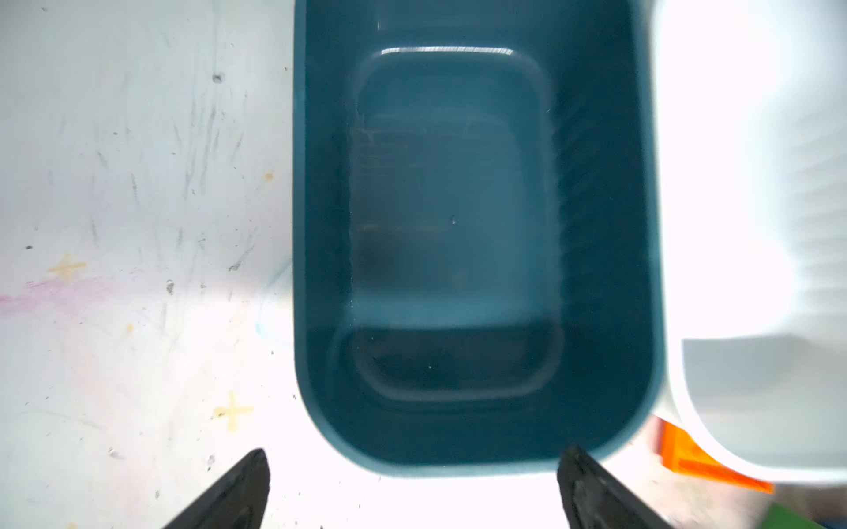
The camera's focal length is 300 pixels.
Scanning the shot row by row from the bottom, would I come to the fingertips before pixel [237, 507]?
no
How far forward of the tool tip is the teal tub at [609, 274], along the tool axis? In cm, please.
8.0 cm
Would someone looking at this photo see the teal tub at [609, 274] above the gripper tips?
yes
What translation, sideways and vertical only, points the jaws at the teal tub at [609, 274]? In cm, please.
right by 10.6 cm, up by 2.2 cm
